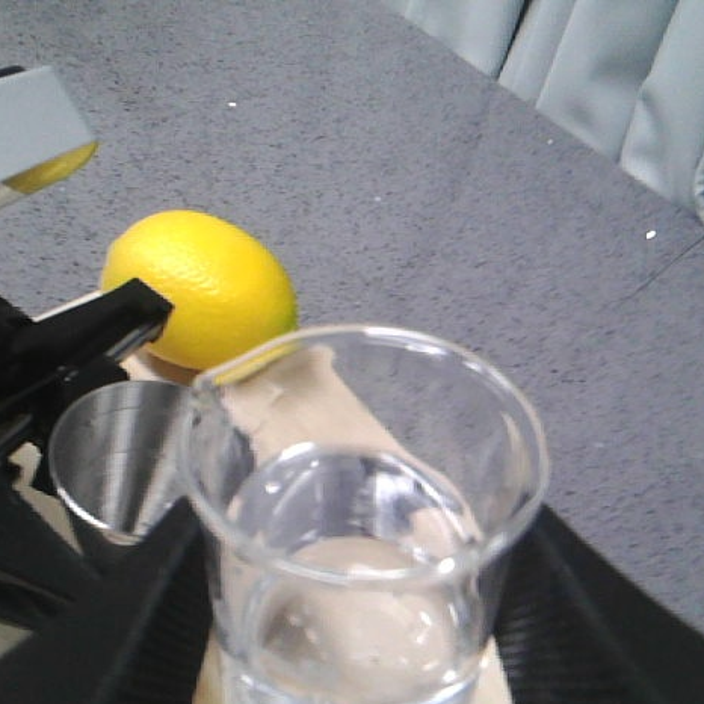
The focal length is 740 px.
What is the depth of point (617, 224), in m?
0.514
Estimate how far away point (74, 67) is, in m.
0.488
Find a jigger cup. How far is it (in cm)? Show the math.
Pixel: (123, 452)
Edge pixels: (112, 546), (119, 384)
Span in pixels = √((119 - 112)² + (546 - 384)²) = 162 px
Real span ≈ 3.9 cm
Depth = focal length × real span / span in pixels = 740 × 3.9 / 162 = 17.8 cm
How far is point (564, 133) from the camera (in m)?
0.575
